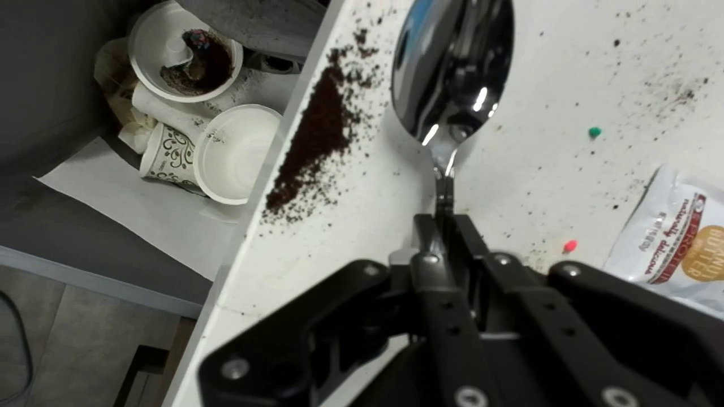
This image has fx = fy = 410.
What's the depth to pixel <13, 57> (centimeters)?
Estimated at 41.8 centimeters.
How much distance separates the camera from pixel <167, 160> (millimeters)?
I'd estimate 623 millimeters.
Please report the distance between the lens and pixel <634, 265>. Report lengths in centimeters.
It's about 21.8 centimeters away.
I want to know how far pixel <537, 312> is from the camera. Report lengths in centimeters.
The camera is 9.5 centimeters from pixel <537, 312>.
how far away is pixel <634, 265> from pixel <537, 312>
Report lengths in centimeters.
Somewhere around 16.0 centimeters.
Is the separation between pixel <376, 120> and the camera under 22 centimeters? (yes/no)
Yes.
